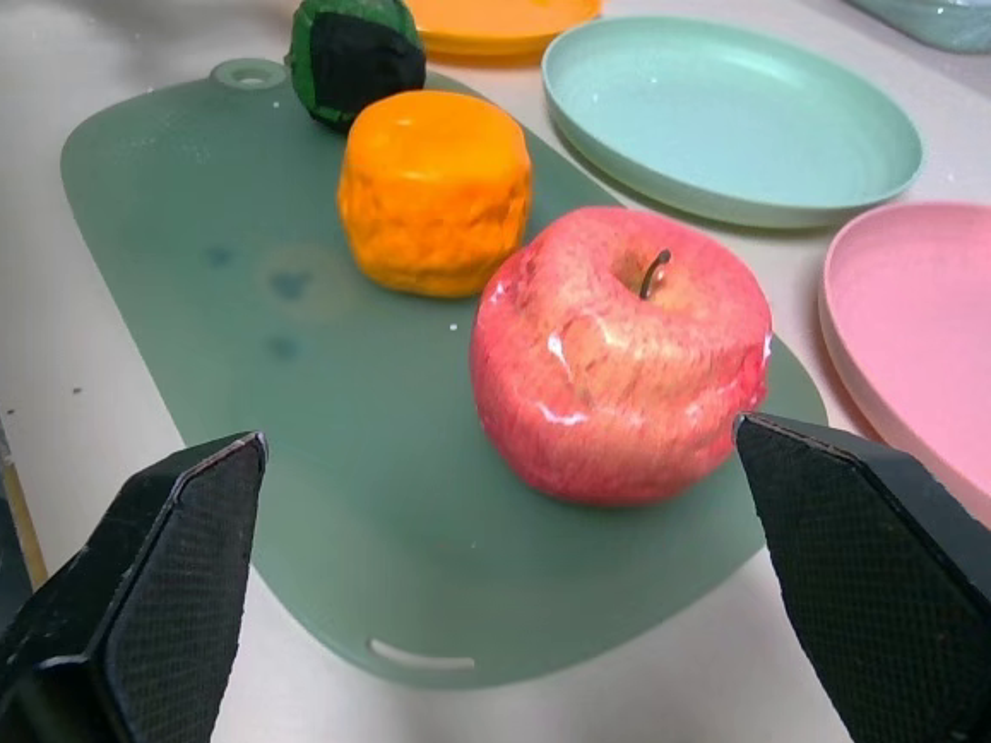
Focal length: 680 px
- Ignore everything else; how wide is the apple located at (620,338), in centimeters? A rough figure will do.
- 7 cm
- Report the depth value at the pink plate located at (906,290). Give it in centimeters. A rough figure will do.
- 28 cm
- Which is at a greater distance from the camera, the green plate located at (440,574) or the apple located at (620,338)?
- The green plate
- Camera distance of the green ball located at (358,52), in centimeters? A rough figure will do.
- 28 cm
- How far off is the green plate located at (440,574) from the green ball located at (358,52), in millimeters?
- 218 mm
